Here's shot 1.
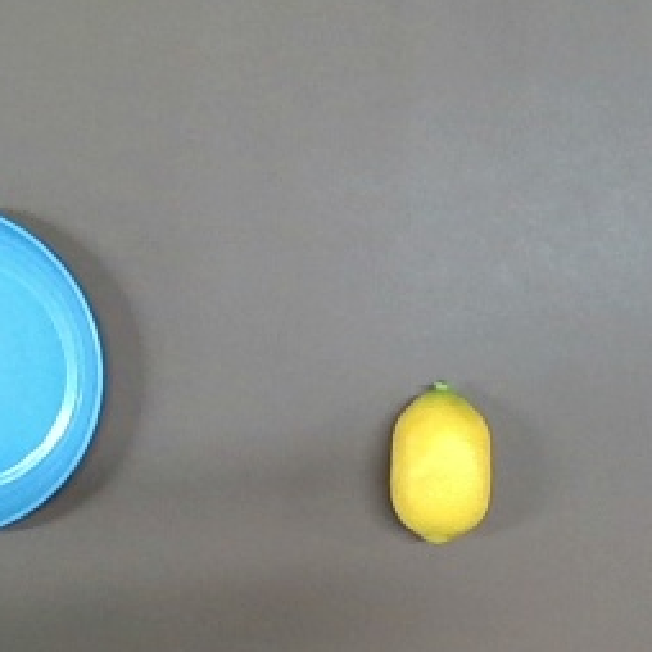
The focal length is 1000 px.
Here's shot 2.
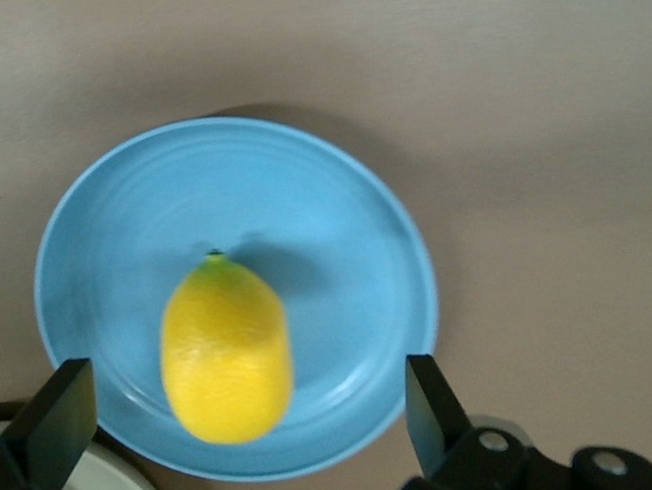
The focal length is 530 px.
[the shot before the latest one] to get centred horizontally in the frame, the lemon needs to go left.
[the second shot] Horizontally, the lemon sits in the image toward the left.
